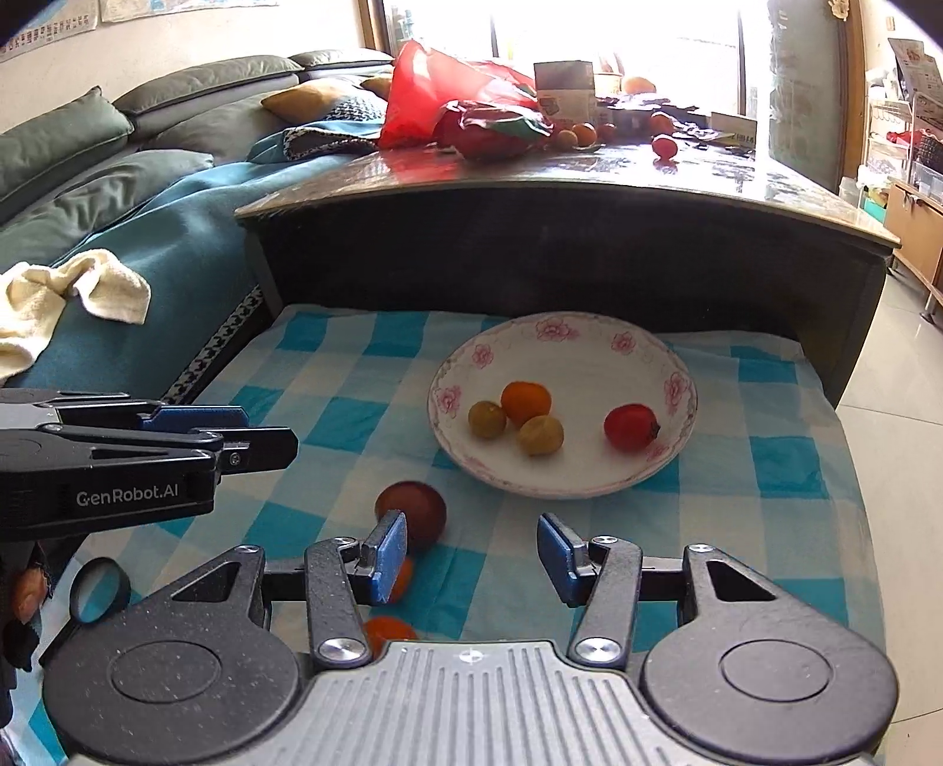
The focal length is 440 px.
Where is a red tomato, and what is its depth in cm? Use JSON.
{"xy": [629, 427], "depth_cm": 25.9}
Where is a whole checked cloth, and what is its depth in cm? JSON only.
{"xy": [330, 412], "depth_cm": 35.2}
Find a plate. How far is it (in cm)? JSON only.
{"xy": [589, 466], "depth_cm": 26.7}
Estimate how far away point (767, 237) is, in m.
0.260
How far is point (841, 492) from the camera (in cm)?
21.2
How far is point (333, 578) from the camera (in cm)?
7.8
